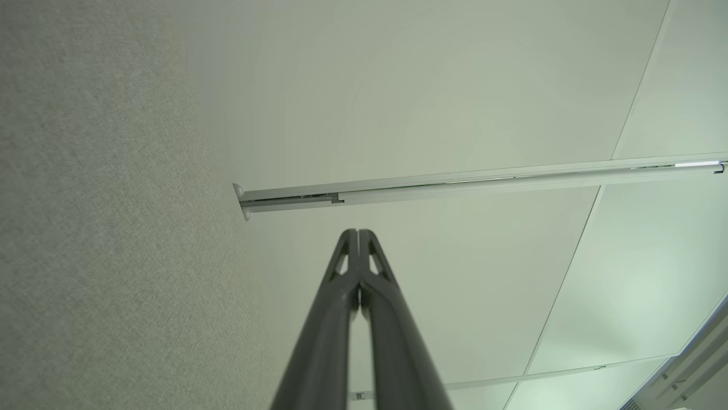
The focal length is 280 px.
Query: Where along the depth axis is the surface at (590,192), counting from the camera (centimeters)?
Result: 81.6 cm
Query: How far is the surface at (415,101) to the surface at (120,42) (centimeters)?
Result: 56.4 cm
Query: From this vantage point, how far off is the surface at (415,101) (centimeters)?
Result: 65.4 cm
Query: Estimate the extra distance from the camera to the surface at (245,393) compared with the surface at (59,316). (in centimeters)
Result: 19.1 cm
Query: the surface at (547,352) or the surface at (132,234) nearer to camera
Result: the surface at (132,234)
